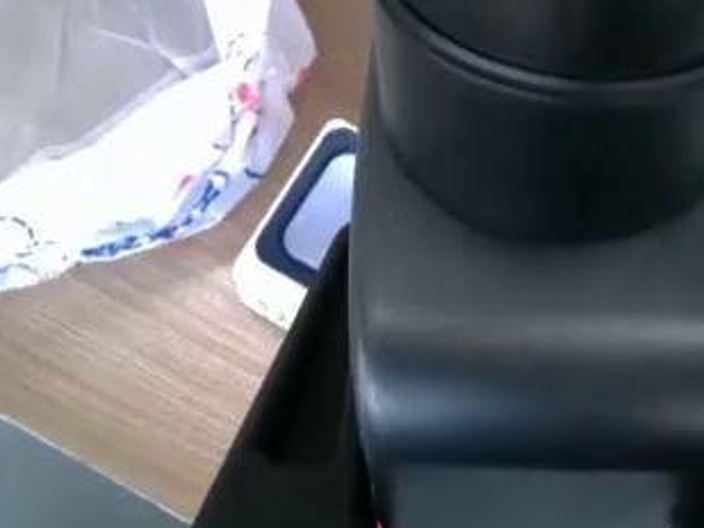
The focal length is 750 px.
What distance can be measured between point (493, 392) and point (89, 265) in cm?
42.7

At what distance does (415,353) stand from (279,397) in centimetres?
3.3

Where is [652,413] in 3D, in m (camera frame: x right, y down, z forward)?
(0.027, 0.013, 0.063)

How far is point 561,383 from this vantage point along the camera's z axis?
6.3 centimetres

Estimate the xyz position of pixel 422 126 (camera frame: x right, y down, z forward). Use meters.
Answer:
(0.006, -0.012, 0.063)

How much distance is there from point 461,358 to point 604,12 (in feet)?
0.10

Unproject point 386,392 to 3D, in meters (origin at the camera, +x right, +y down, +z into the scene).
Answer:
(0.003, 0.011, 0.066)

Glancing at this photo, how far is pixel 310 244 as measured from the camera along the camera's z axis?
0.41 meters

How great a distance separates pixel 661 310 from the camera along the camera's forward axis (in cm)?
6.3

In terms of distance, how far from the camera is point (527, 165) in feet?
0.19

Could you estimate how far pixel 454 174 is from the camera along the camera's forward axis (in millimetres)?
64

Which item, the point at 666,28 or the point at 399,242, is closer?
the point at 666,28

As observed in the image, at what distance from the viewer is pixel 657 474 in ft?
0.22

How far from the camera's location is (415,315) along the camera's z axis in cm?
6.5

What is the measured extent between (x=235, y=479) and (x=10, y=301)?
1.351 ft

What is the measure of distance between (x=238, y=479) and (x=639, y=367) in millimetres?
45

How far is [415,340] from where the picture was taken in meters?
0.07

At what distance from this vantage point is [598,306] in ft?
0.21

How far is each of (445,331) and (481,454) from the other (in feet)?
0.04
